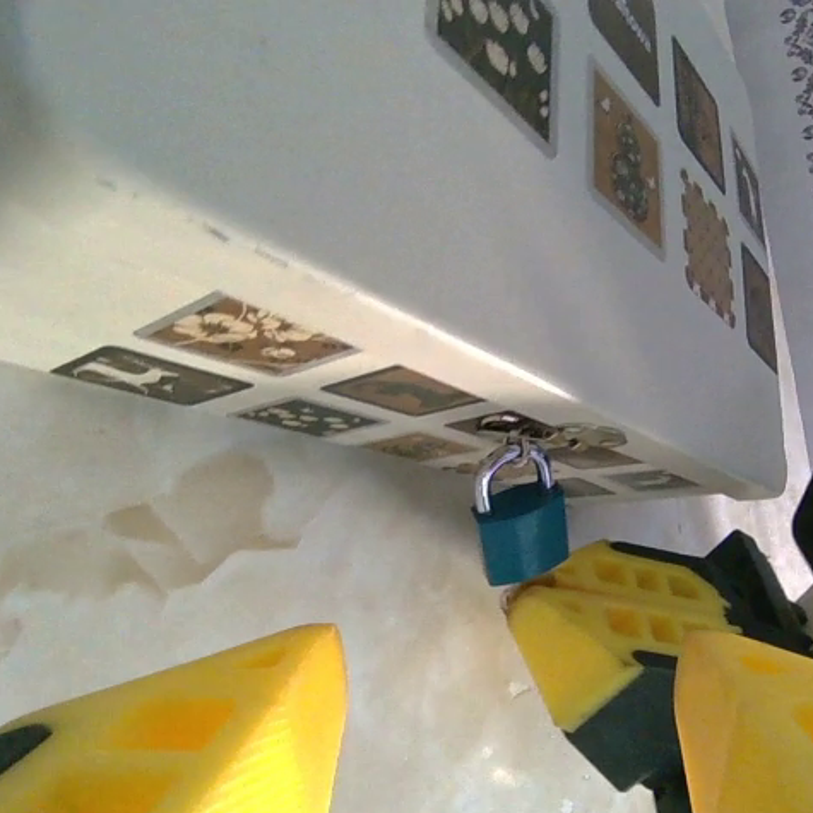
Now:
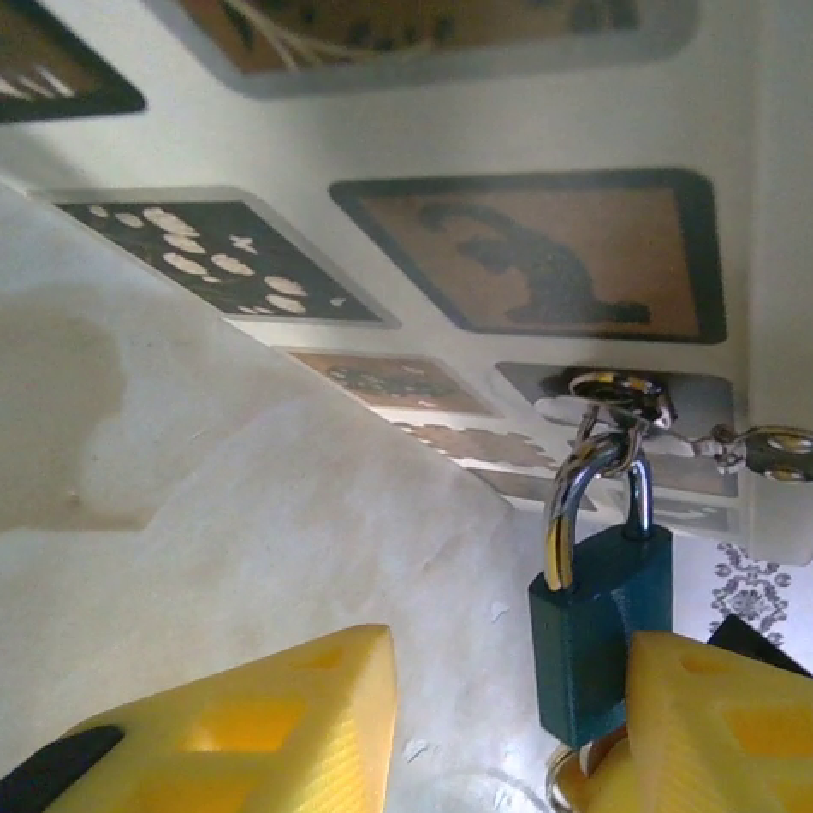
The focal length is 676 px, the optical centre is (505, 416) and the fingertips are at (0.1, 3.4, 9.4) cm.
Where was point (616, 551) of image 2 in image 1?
[524, 497]
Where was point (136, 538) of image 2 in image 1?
[294, 552]
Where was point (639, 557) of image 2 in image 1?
[539, 500]
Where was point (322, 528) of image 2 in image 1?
[402, 538]
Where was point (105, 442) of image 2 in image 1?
[270, 507]
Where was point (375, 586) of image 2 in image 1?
[451, 573]
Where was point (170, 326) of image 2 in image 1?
[289, 448]
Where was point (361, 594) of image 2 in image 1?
[441, 579]
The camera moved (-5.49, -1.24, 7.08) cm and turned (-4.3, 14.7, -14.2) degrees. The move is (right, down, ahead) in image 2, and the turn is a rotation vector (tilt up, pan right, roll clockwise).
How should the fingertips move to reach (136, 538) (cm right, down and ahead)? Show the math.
Same point in image 1: (294, 552)
Lens distortion: small
With the camera's turn undone = (294, 552) rotated by (4.3, -14.7, 14.2) degrees = (62, 429)
Disparity in y = 429 - 538 = -109 px
Pixels from centre = 429 - 416 = 13 px
Depth = (focal length * move down - pixels from centre * move ahead) / disparity = (676 * (-1.24) - 13 * 7.08) / (-109) = (-838.24 - 92.04) / (-109) = -930.28 / (-109) = 8.5 cm
Right of the camera = (x - centre x) * depth / focal length = (136 - 505) * 8.5 / 676 = -4.6 cm
Down from the camera = (y - centre y) * depth / focal length = (538 - 416) * 8.5 / 676 = 1.5 cm
Offset = (right, down, depth) - fingertips = (-4.6, 1.5, 8.5) - (0.1, 3.4, 9.4) = (-4.7, -1.9, -0.9) cm
Is that point where the fingertips would close? no
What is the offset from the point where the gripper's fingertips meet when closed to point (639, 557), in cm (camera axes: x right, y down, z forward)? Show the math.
Same point in image 1: (539, 500)
Lens distortion: small
With the camera's turn undone = (539, 500) rotated by (4.3, -14.7, 14.2) degrees = (350, 435)
Disparity in x = 350 - 639 = -289 px
Pixels from centre = 350 - 505 = -155 px
Depth = (focal length * move right - pixels from centre * move ahead) / disparity = (676 * (-5.49) - (-155) * 7.08) / (-289) = (-3711.24 - (-1097.4)) / (-289) = -2613.84 / (-289) = 9.0 cm
Right of the camera = (x - centre x) * depth / focal length = (639 - 505) * 9.0 / 676 = 1.8 cm
Down from the camera = (y - centre y) * depth / focal length = (557 - 416) * 9.0 / 676 = 1.9 cm
Offset = (right, down, depth) - fingertips = (1.8, 1.9, 9.0) - (0.1, 3.4, 9.4) = (1.7, -1.5, -0.4) cm
Is that point where the fingertips would close? maybe
